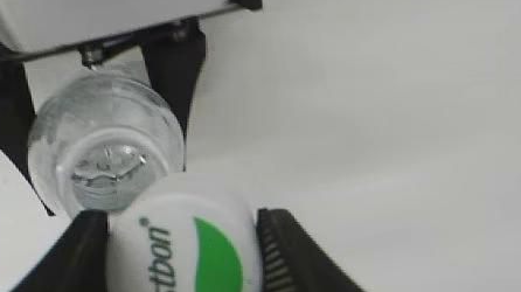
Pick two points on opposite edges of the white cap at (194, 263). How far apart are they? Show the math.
Real size ≈ 2.9 cm
Edge pixels: (106, 263), (261, 263)
Apparent size = 261 - 106 = 155 px
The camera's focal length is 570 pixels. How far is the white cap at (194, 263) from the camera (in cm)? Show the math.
Distance from the camera = focal length × real size / apparent size = 570 × 2.9 / 155 = 10.7 cm
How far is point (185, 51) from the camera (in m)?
0.23
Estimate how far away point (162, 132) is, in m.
0.20
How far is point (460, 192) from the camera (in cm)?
35.1
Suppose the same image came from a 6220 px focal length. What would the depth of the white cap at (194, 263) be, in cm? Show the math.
Distance from the camera = focal length × real size / apparent size = 6220 × 2.9 / 155 = 116.4 cm
